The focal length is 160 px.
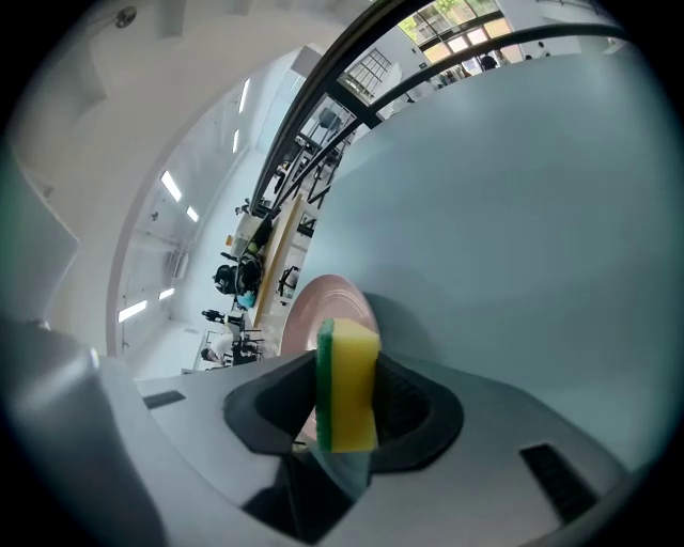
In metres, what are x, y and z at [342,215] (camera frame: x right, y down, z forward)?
(-0.006, -0.132, 0.354)

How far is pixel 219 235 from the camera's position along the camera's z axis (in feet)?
15.130

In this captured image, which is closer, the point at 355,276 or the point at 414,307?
the point at 414,307

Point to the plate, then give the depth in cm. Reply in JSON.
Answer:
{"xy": [328, 309], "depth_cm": 27.8}

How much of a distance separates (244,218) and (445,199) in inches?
65.52

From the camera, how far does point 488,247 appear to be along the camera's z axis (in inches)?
4.69

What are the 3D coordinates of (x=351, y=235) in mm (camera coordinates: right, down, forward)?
(11, -72, 303)

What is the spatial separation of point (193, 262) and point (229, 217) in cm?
192.3

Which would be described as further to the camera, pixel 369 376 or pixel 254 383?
pixel 369 376

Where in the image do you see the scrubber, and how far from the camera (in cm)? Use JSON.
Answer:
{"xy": [348, 384], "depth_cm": 8.2}

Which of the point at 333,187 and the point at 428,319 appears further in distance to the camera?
the point at 333,187

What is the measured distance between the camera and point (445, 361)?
4.78 inches

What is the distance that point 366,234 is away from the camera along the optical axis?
0.269 m

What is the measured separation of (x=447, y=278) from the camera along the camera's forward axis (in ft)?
0.476

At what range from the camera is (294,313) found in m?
0.319

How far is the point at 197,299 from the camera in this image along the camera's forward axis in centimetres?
429.3

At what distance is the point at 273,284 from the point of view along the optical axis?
0.820m

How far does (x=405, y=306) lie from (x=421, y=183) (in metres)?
0.175

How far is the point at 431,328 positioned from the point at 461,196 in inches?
5.94
